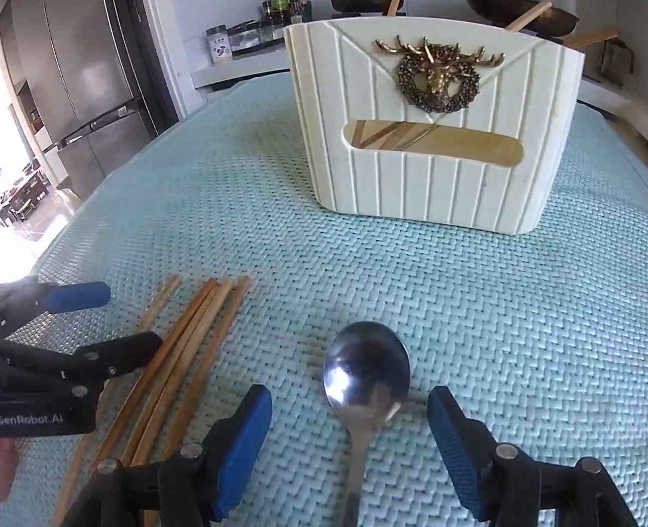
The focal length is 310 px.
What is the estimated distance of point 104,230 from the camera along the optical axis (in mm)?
273

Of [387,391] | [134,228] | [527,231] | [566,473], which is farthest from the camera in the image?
[134,228]

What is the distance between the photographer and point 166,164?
348mm

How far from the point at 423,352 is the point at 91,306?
22.6 cm

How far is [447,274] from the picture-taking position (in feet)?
0.522

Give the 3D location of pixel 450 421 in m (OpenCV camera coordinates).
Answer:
(0.040, 0.049, 0.083)

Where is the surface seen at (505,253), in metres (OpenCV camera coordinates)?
(0.110, -0.009, 0.166)

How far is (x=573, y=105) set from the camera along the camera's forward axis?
0.107 m

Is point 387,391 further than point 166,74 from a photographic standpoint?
No

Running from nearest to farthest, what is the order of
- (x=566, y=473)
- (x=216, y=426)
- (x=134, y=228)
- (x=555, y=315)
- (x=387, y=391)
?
(x=566, y=473) → (x=216, y=426) → (x=387, y=391) → (x=555, y=315) → (x=134, y=228)

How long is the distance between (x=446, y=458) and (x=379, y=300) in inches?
3.41

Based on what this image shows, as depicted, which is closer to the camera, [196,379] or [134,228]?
[196,379]

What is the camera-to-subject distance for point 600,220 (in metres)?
0.174

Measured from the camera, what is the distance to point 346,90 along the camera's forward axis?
141 millimetres

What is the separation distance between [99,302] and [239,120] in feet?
1.041

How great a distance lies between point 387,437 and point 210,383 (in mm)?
86

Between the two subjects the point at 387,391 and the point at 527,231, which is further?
the point at 527,231

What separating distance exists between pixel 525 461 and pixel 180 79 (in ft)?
2.980

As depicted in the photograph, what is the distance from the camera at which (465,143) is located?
0.141m

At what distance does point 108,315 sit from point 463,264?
24.2cm

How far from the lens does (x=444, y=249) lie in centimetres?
17.4

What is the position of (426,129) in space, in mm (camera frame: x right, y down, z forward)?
(51, -71, 144)

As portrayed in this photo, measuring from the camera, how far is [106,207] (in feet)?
1.025
